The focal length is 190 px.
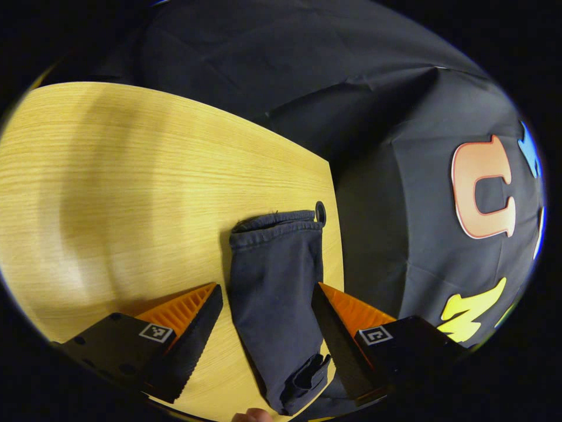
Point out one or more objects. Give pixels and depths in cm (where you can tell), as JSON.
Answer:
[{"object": "hemmed cuff", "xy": [277, 230]}, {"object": "pale wood-grain table", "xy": [122, 193], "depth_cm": 8.3}]

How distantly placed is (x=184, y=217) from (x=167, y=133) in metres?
0.07

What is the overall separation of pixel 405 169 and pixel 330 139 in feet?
0.69

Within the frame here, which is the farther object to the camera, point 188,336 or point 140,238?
point 140,238

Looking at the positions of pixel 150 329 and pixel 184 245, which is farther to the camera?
pixel 184 245

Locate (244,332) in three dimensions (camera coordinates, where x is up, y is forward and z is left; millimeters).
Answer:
(-130, 140, 32)

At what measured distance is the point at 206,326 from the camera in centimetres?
9.1

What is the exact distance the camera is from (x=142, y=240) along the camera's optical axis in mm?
92

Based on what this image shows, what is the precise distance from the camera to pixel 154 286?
0.09 m

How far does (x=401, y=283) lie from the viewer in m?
0.36

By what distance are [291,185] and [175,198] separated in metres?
0.17

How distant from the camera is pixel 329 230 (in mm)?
378

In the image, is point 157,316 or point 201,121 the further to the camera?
point 201,121

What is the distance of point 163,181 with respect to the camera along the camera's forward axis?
0.11m

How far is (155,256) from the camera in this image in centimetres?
9.7

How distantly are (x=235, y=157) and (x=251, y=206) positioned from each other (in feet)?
0.19

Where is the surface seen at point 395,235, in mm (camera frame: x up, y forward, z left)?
(-62, 375, -267)

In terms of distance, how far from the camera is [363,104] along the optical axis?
0.37 metres
